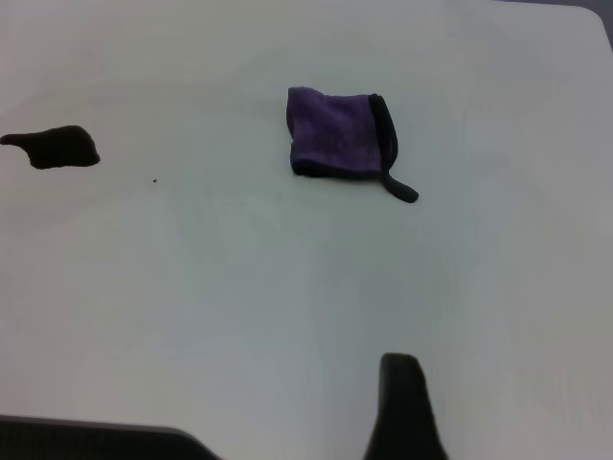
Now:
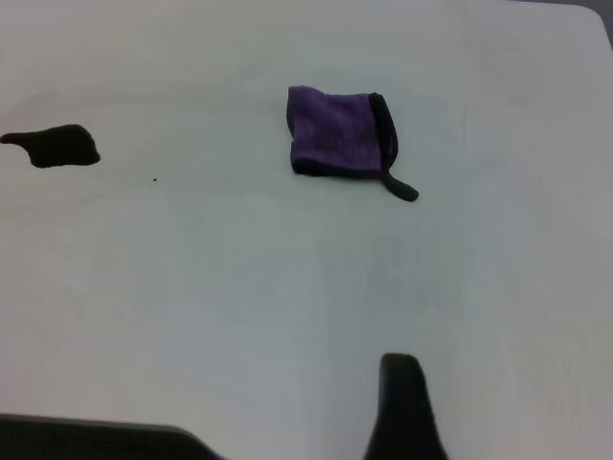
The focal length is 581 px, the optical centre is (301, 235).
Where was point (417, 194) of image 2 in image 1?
[417, 195]
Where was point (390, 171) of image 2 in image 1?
[390, 172]
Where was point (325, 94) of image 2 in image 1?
[324, 95]
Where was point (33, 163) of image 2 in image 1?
[32, 164]
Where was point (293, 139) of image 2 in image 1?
[293, 140]
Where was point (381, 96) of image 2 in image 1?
[381, 97]
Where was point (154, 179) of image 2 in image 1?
[154, 180]
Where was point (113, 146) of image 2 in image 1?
[112, 147]
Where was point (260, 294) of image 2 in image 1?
[259, 295]
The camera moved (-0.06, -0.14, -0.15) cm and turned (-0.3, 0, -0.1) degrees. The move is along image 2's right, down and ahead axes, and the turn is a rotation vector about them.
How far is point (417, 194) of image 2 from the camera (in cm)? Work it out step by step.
Same point in image 1: (417, 195)
Lens distortion: small
Corrected for the turn = (417, 195) rotated by (0.3, 0, 0.1) degrees = (417, 192)
Shift in y = 192 - 194 = -2 px, too small to triangulate
Depth ≈ 58.5 cm
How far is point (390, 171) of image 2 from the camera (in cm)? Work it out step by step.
Same point in image 1: (390, 172)
Lens distortion: small
Corrected for the turn = (390, 172) rotated by (0.3, 0, 0.1) degrees = (390, 169)
Shift in y = 169 - 171 = -2 px, too small to triangulate
Depth ≈ 60.0 cm
